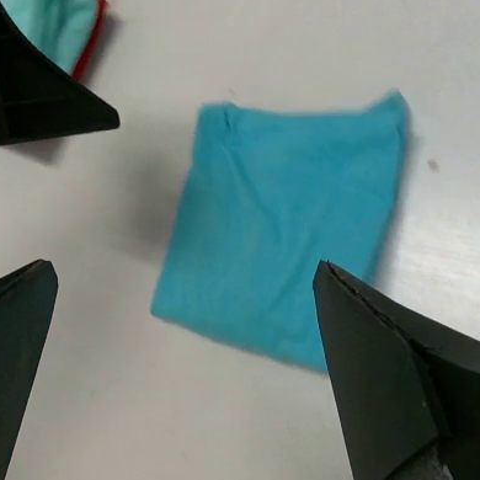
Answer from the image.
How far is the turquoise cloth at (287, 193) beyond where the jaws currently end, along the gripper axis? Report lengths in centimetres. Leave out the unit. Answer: 18.4
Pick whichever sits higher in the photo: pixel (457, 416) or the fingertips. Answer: the fingertips
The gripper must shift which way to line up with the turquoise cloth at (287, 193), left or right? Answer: right
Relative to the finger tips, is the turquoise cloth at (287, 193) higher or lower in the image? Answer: higher
